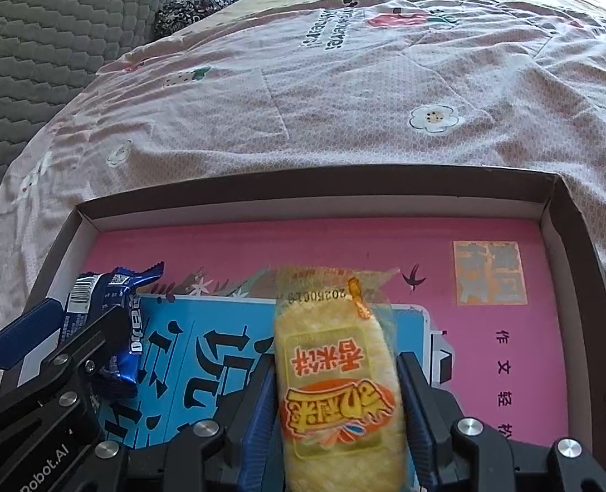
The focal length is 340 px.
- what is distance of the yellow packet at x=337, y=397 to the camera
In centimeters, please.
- 9.2 centimeters
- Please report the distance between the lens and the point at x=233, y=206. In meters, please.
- 0.186 meters
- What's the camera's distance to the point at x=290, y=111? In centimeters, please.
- 24.0 centimeters
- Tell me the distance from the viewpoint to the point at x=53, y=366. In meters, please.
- 0.094 meters
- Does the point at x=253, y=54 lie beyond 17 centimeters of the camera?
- yes
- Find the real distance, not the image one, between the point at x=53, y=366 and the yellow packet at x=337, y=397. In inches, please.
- 4.0 inches
